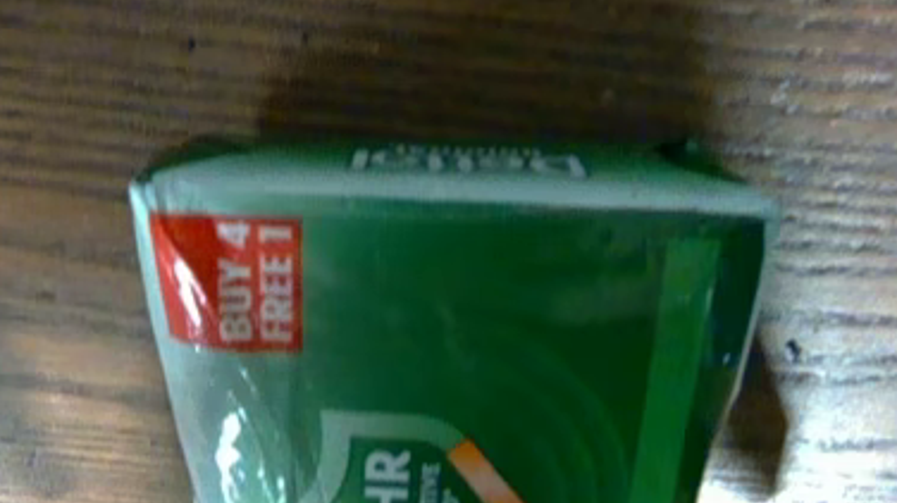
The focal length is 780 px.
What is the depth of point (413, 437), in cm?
6.8
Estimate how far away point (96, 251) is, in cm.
9.4
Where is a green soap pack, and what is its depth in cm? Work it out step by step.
Pixel: (452, 313)
Endpoints: (182, 438), (712, 438)
Span in the image = 712 - 182 = 530 px
Real span ~ 4.8 cm
Distance = focal length * real span / span in the image = 780 * 4.8 / 530 = 7.1 cm
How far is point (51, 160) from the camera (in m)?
0.089
